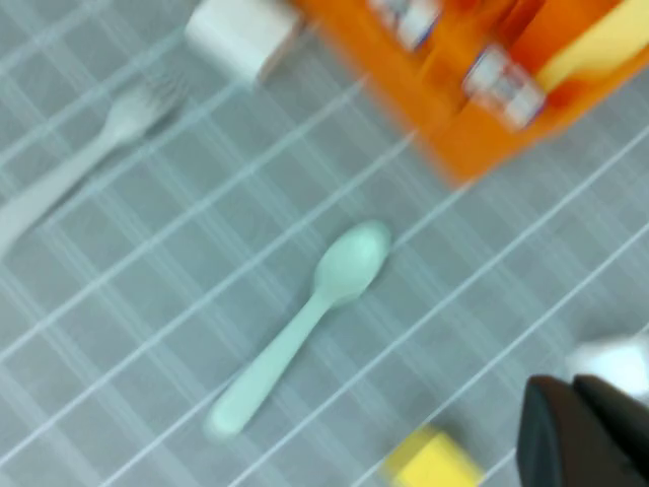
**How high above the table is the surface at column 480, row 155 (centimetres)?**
Approximately 4.0 centimetres.

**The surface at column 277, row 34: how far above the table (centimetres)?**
Approximately 2.7 centimetres.

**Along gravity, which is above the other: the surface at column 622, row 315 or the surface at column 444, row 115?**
The surface at column 444, row 115.

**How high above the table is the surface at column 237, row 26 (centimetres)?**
Approximately 2.6 centimetres.

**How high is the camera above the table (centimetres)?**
Approximately 37.9 centimetres.

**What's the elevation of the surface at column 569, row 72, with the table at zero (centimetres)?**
Approximately 11.6 centimetres.

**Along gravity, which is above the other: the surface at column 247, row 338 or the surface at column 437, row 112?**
The surface at column 437, row 112.

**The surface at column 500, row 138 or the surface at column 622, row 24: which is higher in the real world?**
The surface at column 622, row 24.

